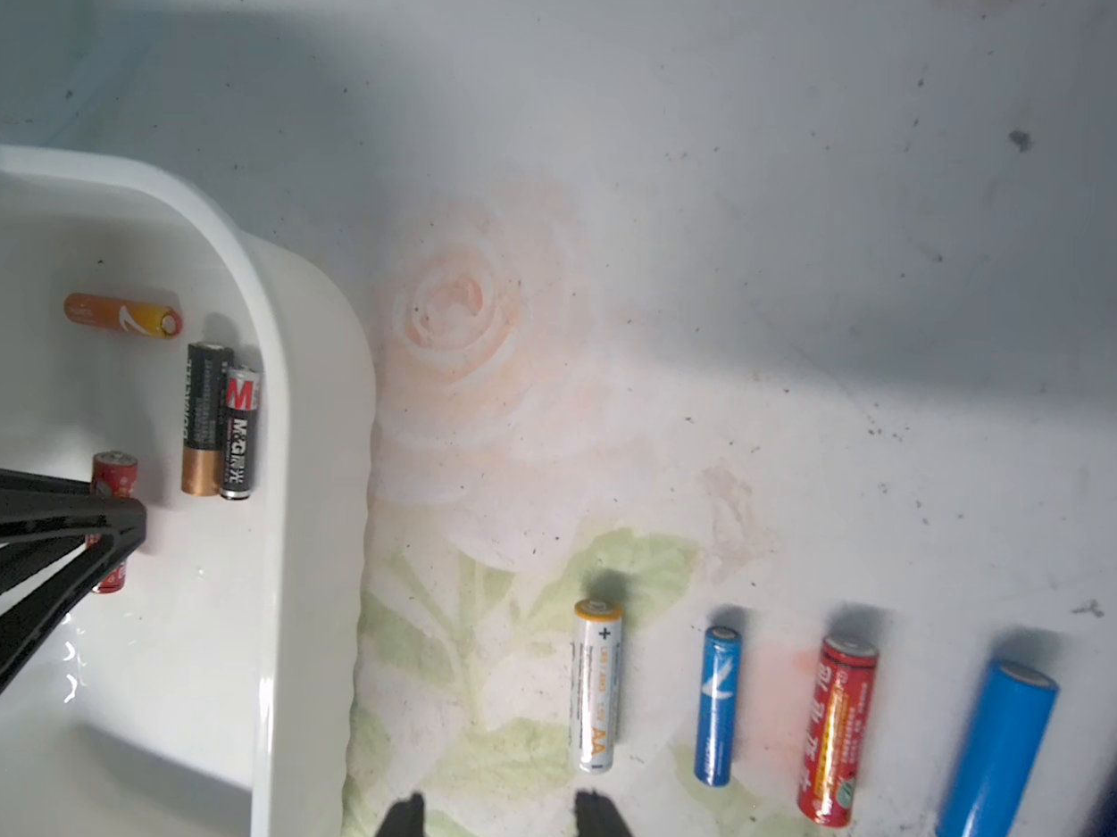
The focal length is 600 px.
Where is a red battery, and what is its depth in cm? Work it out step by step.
Pixel: (848, 655)
Edges: (819, 825), (852, 638)
Size in pixels = √((852 − 819)² + (825 − 638)²) = 190 px
True size ≈ 5.0 cm
Depth = focal length × true size / size in pixels = 600 × 5.0 / 190 = 15.8 cm
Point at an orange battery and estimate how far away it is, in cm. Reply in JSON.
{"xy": [111, 313], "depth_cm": 21.2}
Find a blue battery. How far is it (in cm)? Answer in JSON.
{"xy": [1009, 722], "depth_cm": 14.8}
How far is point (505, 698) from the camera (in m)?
0.20
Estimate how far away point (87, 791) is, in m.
0.25
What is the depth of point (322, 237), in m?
0.20
